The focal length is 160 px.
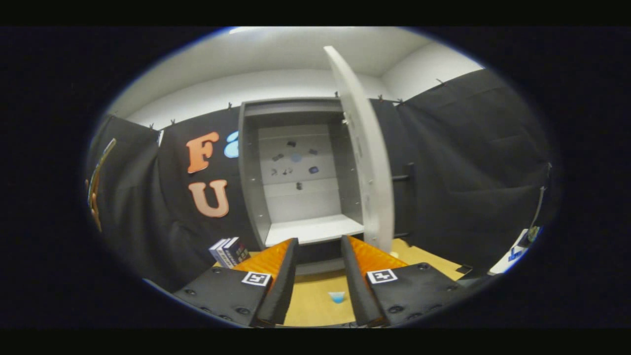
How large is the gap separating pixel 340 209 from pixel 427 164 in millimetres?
887

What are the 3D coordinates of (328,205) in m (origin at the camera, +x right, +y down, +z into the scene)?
(0.053, 0.141, 0.895)

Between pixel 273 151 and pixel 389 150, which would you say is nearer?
pixel 273 151

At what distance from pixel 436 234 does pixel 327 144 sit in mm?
1220

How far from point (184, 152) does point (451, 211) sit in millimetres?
2080

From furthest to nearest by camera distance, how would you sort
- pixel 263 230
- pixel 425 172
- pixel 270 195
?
pixel 425 172
pixel 270 195
pixel 263 230

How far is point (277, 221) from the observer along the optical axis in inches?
32.65

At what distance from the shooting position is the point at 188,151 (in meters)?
0.85

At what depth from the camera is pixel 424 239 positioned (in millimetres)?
1139

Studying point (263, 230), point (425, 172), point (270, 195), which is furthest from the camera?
point (425, 172)

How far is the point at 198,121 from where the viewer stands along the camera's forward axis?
86.7cm

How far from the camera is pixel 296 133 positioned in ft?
2.78

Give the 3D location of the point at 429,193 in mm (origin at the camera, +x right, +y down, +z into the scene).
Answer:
(923, 92, 1130)

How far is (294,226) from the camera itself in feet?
2.40

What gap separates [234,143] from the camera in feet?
3.08

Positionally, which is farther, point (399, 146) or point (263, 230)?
point (399, 146)

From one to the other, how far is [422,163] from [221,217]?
162.0 cm

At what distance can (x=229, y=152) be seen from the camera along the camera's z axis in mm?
929

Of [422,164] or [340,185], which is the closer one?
[340,185]

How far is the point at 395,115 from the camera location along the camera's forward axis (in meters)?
1.25

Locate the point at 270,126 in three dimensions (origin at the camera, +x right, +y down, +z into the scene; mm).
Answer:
(-254, -348, 779)

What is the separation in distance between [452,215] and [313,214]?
3.564ft

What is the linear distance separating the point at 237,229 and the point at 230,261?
37.8 centimetres
